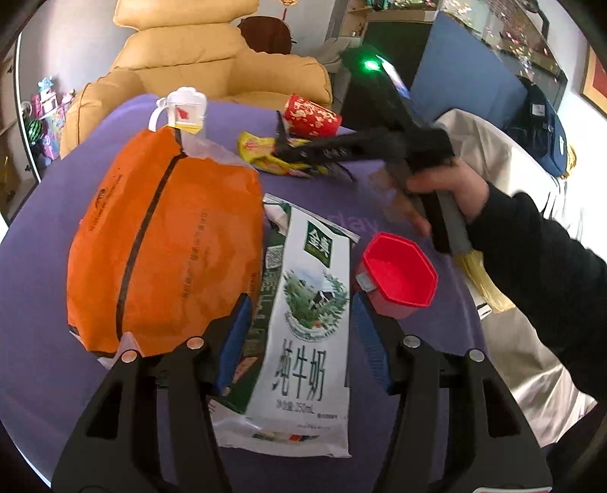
Q1. Camera-to-spot at pixel (419, 217) range?
A1. 20.4 centimetres

Q2. Compute the depth difference, the spot at pixel (384, 112) minus the spot at pixel (117, 246).
A2. 5.9 centimetres

Q3. Give me the range from the camera to the bulging orange bag seen at (163, 242).
A3. 11.5 centimetres

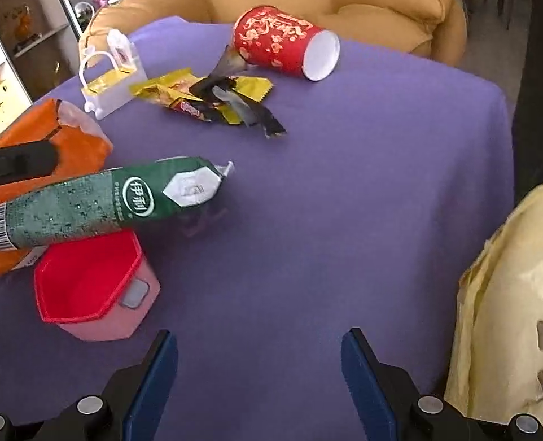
Q4. Camera-to-purple tabletop seen at (371, 187) range?
A4. 20.7 centimetres

Q5. Compute the depth difference, the tipped red paper cup seen at (288, 42) minus the spot at pixel (103, 408).
A5. 20.6 centimetres

Q6. Give me the range from the camera to the small white gift box seen at (109, 79).
A6. 34.0 centimetres

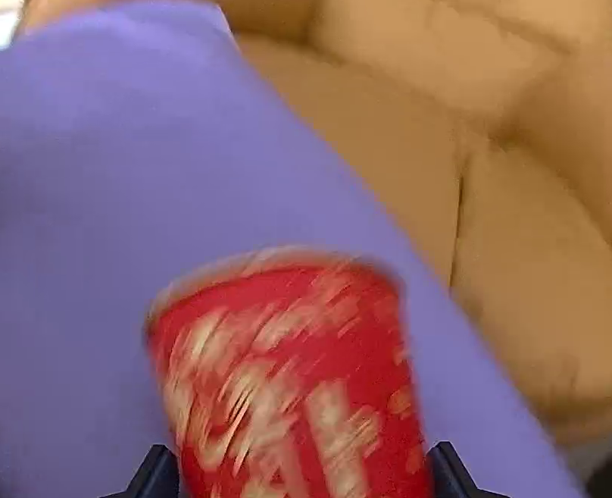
Q7. Camera-to-red paper cup seen at (301, 449) range?
A7. 8.0 centimetres

Q8. Compute the depth difference, the spot at pixel (538, 198) minus the spot at pixel (483, 311).
A8. 8.3 centimetres

Q9. Give me the range from the camera to the spot at pixel (451, 419).
A9. 15.6 centimetres

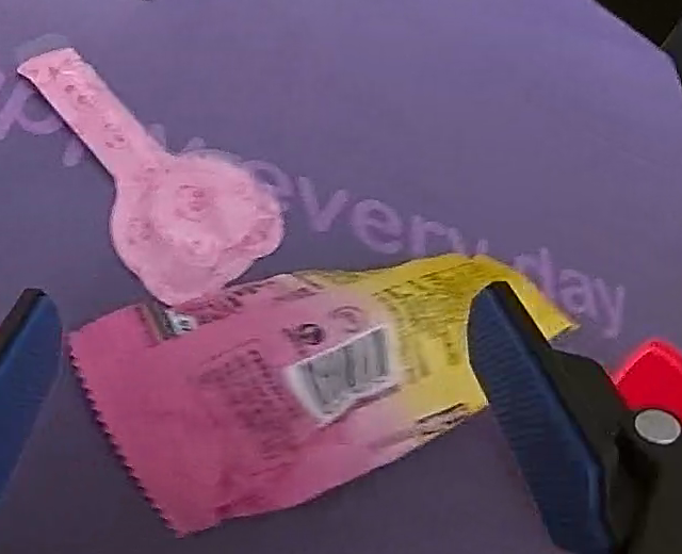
Q10. Camera-to-spot at pixel (102, 503) range?
A10. 13.6 centimetres

Q11. Give me the range from the camera to the spot at pixel (532, 393).
A11. 9.3 centimetres

